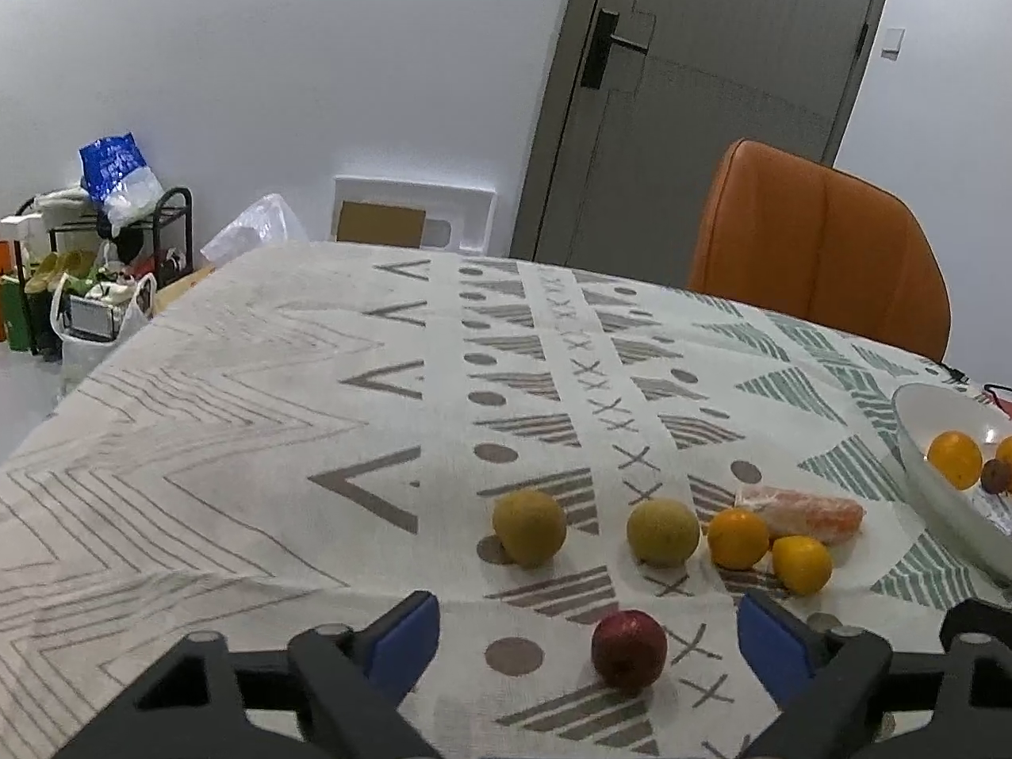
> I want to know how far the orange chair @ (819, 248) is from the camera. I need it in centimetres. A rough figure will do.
Around 78 centimetres.
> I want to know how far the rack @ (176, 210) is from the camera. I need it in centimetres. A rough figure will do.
Around 126 centimetres.
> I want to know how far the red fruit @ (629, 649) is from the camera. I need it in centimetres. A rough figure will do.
Around 17 centimetres.
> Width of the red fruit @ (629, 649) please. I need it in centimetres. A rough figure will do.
Around 2 centimetres.
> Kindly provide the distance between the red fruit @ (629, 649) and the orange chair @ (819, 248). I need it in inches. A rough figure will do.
Around 31 inches.
